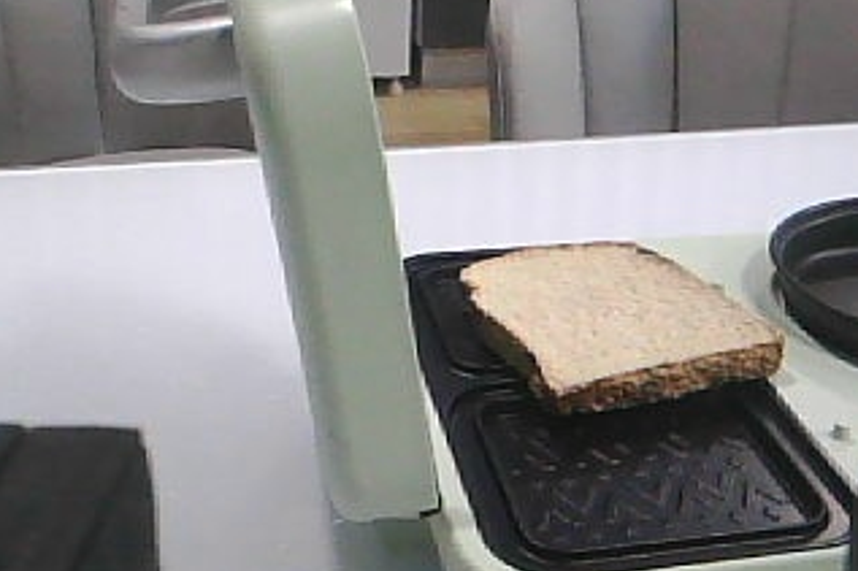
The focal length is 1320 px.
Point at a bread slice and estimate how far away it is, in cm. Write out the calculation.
Position in the image: (610, 326)
Edge pixels: (488, 342), (733, 301)
Size in the image = √((733 − 488)² + (342 − 301)²) = 248 px
Actual size ≈ 10.8 cm
Depth = focal length × actual size / size in the image = 1320 × 10.8 / 248 = 57.5 cm
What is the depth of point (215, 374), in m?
0.644
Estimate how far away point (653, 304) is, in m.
0.568
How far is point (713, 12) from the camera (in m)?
1.467
